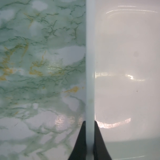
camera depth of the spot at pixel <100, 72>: 12.1 cm.
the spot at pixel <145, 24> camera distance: 10.7 cm.
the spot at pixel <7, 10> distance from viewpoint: 11.3 cm.
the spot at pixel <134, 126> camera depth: 13.6 cm.
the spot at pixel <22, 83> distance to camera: 12.9 cm.
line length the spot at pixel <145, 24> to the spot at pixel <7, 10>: 17.4 cm.
